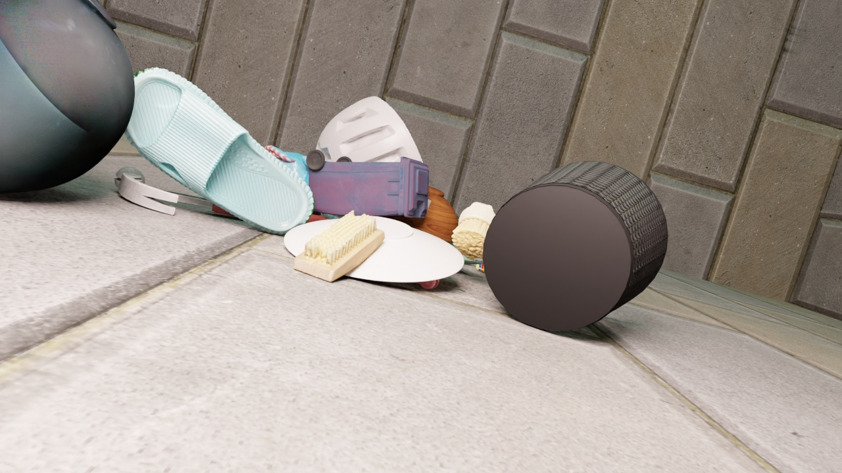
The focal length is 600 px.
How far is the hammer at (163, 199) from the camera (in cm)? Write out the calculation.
Edges: (117, 170), (318, 220)
Physical span across the view ≈ 29.9 cm
Apparent span = √((318 − 117)² + (220 − 170)²) = 207 px
Depth = focal length × physical span / apparent span = 600 × 29.9 / 207 = 86.7 cm
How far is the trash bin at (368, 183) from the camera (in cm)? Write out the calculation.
Edges: (308, 185), (428, 185)
Physical span across the view ≈ 17.2 cm
Apparent span = 428 − 308 = 120 px
Depth = focal length × physical span / apparent span = 600 × 17.2 / 120 = 86.0 cm
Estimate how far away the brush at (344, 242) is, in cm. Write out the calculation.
Edges: (296, 270), (373, 217)
Physical span across the view ≈ 10.4 cm
Apparent span = √((373 − 296)² + (270 − 217)²) = 93 px
Depth = focal length × physical span / apparent span = 600 × 10.4 / 93 = 67.1 cm
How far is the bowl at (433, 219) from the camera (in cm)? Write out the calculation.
Edges: (391, 217), (451, 242)
Physical span across the view ≈ 10.4 cm
Apparent span = √((451 − 391)² + (242 − 217)²) = 65 px
Depth = focal length × physical span / apparent span = 600 × 10.4 / 65 = 96.0 cm
